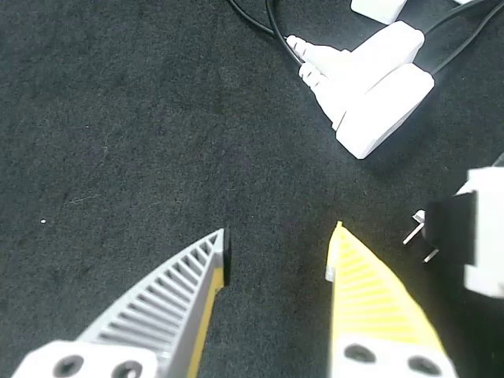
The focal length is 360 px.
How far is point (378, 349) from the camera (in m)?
0.075
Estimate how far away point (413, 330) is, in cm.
8.1
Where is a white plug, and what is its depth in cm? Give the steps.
Position in the image: (386, 13)
Edges: (356, 12), (400, 12)
Size in the image = 400 - 356 = 44 px
Physical size ≈ 2.6 cm
Depth = focal length * physical size / size in the image = 360 * 2.6 / 44 = 21.3 cm
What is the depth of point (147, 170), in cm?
20.4
